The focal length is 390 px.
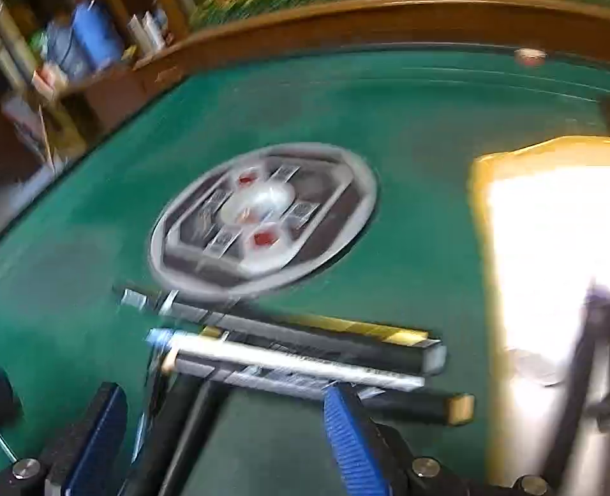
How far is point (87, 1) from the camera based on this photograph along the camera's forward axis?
1389mm

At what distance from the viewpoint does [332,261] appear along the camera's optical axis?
254mm

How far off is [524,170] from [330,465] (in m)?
0.213

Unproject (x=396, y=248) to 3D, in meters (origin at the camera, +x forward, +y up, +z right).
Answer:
(0.249, 0.000, 0.059)

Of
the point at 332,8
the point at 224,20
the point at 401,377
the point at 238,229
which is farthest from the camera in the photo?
the point at 224,20

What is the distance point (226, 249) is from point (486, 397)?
20.4 cm

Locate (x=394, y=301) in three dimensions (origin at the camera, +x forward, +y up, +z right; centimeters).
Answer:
(22.0, -2.9, 5.2)

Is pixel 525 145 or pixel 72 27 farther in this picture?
pixel 72 27

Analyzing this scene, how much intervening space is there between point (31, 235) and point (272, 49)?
1140 mm

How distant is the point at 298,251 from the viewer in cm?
26.7

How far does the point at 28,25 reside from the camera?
1.548 meters

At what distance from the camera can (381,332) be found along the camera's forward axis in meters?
0.204

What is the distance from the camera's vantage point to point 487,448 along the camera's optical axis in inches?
5.77

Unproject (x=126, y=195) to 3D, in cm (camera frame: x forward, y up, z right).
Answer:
(40.9, 6.3, -19.9)

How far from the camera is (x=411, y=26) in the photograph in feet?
3.426

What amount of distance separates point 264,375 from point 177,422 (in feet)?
0.171

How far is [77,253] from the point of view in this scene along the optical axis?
1.136 ft

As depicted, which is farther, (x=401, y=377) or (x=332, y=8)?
(x=332, y=8)

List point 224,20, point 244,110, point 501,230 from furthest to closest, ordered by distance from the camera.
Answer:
point 224,20 → point 244,110 → point 501,230

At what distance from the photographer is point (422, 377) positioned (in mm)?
177

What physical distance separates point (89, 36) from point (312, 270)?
182.9 centimetres

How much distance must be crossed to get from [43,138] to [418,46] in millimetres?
2431

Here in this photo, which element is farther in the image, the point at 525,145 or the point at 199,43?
the point at 199,43
